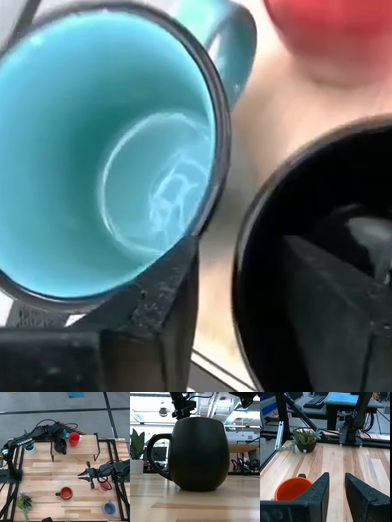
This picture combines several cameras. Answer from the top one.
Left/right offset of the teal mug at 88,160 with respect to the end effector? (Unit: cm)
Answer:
6.3 left
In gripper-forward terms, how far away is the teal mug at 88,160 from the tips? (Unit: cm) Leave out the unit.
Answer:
6.5
